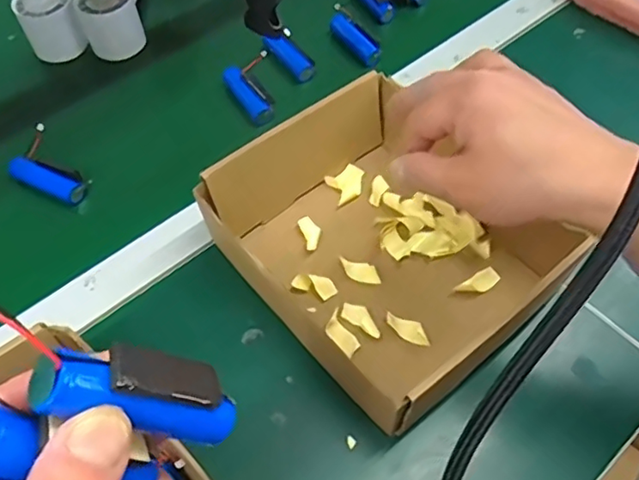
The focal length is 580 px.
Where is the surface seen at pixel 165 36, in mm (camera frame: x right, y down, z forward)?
(-176, -231, 662)

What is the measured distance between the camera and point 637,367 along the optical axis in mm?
403

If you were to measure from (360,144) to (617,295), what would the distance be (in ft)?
0.723

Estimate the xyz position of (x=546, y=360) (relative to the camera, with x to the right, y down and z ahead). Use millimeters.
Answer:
(174, 92, 445)

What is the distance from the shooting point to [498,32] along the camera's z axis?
1.909ft

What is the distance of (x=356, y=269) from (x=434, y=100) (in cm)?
15.8

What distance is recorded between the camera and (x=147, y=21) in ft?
2.123

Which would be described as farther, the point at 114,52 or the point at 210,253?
the point at 114,52

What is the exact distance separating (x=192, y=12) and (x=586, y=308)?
1.675ft

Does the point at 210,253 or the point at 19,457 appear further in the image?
the point at 210,253

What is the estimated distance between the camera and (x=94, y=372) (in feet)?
0.546

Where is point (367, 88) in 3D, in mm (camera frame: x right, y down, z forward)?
(37, -118, 452)

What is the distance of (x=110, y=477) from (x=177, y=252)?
11.19 inches

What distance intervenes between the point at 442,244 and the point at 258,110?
0.675ft

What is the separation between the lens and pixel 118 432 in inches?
6.44

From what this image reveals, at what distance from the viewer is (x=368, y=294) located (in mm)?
416

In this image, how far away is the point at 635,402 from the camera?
0.410 metres

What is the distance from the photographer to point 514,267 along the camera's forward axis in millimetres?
429

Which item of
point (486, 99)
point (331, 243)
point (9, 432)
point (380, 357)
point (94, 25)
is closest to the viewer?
point (9, 432)

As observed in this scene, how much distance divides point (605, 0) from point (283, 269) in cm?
42.7

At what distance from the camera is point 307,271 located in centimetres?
42.6

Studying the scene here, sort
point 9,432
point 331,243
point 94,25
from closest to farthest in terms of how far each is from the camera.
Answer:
point 9,432, point 331,243, point 94,25

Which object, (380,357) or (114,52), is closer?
(380,357)
